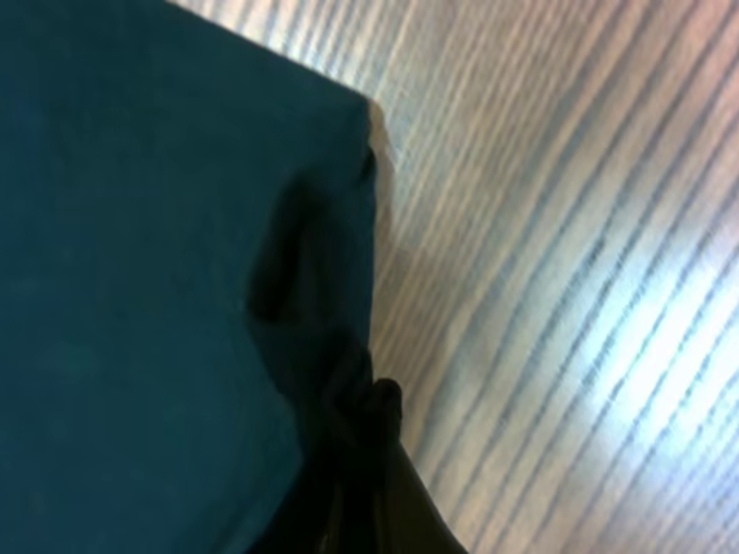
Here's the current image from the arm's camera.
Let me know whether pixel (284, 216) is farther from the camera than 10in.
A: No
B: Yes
A
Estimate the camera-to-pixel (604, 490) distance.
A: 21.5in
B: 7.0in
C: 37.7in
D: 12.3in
B
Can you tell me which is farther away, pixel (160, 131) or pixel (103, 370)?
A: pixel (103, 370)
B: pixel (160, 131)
A
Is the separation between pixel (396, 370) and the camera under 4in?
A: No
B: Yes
A
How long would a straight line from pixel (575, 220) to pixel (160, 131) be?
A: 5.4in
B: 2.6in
A
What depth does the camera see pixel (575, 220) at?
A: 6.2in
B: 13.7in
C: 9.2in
A
